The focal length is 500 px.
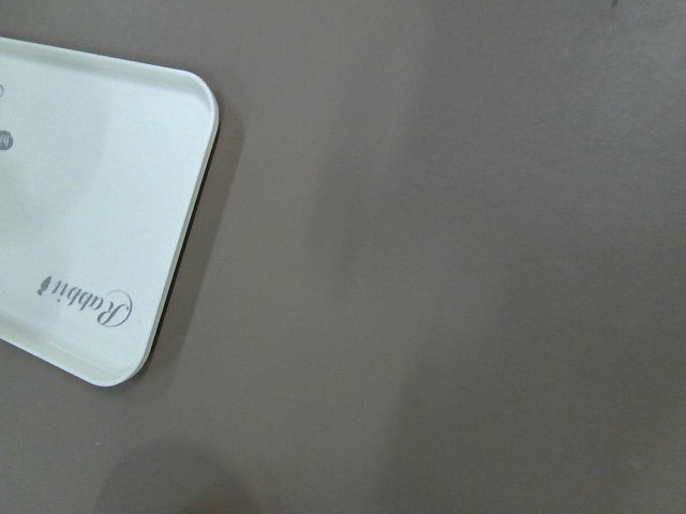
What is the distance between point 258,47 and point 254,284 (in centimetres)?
15.9

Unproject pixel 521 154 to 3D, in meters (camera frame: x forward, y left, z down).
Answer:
(0.272, -0.097, -0.055)

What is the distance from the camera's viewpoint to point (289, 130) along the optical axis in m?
0.319

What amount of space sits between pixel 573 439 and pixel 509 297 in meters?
0.078

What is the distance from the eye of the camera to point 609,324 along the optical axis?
251 millimetres

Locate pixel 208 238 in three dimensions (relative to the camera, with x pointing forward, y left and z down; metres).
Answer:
(0.331, 0.091, -0.011)

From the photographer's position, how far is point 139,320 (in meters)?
0.340

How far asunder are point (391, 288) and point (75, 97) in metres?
0.287

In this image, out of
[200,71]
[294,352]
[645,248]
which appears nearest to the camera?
[645,248]

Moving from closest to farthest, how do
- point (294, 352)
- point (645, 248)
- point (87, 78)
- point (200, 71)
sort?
point (645, 248), point (294, 352), point (200, 71), point (87, 78)

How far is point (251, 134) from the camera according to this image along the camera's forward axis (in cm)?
32.8

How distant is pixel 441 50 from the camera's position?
0.292m

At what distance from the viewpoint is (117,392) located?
341 millimetres

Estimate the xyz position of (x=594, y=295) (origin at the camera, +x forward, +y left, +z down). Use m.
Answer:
(0.255, -0.128, 0.020)

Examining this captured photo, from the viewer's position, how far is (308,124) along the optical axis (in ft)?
1.035

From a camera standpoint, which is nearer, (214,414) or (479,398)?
(479,398)

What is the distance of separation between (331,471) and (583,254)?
0.185 m

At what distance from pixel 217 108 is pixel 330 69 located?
0.264 feet

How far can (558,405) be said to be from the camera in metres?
0.255

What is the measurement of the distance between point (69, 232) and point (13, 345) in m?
0.098

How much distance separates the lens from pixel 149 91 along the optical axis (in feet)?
1.172

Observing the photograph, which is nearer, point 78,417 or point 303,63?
point 303,63
